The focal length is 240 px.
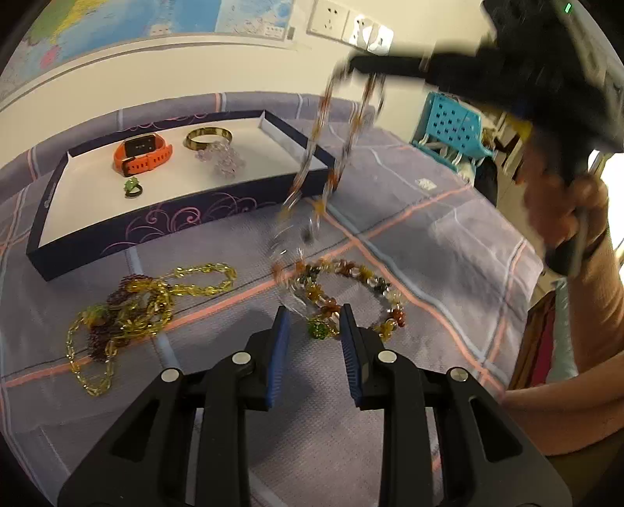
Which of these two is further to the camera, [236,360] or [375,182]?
[375,182]

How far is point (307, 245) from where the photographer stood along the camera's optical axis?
7.29 inches

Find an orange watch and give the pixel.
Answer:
[142, 154]

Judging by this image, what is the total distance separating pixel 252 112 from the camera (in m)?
0.300

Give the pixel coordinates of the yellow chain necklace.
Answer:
(156, 300)

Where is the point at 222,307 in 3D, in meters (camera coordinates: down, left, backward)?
(0.033, 0.054, -0.133)

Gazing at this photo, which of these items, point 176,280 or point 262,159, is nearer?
point 176,280

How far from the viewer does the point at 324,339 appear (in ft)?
0.443

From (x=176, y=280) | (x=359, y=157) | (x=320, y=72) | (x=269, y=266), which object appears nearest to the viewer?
(x=176, y=280)

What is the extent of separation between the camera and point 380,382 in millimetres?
67

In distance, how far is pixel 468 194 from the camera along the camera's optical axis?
0.367m

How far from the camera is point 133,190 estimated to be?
0.572 feet

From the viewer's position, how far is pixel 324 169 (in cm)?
21.4

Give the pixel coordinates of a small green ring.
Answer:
(133, 187)

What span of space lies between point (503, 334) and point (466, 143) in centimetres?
76.6

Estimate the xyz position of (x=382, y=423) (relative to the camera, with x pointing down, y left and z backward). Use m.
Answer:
(0.095, -0.037, -0.104)

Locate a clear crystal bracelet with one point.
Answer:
[222, 162]

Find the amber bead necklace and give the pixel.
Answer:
(351, 133)

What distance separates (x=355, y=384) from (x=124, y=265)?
0.162 metres

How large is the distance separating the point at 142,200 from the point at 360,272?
0.645 feet

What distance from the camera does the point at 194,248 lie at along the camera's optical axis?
15.6 centimetres

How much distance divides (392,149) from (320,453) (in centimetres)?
45.1

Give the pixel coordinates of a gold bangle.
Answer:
(209, 137)
